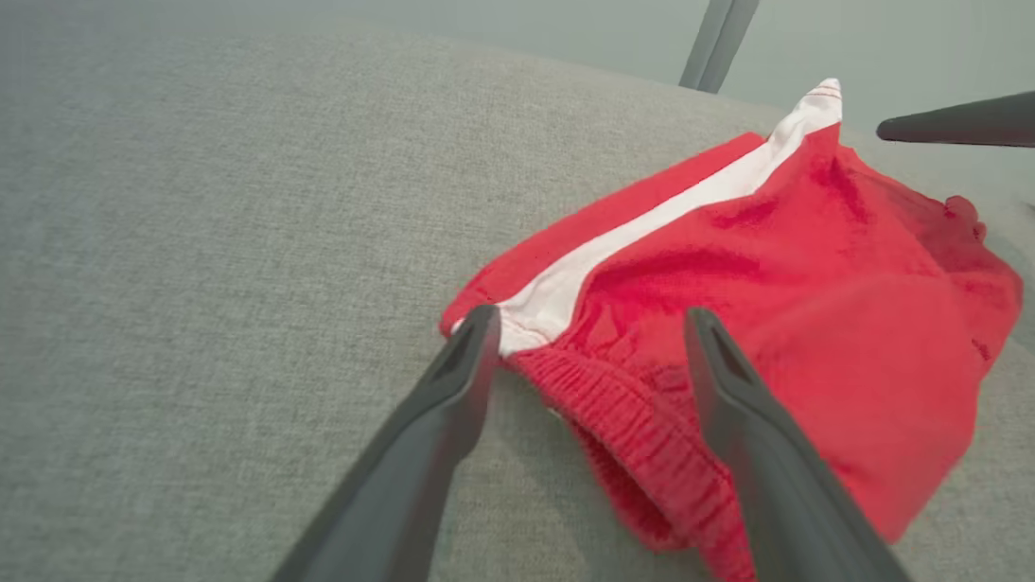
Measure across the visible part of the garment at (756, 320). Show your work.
Actual size ≈ 17.0 cm
Edges: (630, 187), (927, 499)
Size in pixels = √((927 − 630)² + (499 − 187)²) = 431 px
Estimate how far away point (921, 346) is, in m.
0.188
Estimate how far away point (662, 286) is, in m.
0.184
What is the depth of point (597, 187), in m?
0.230
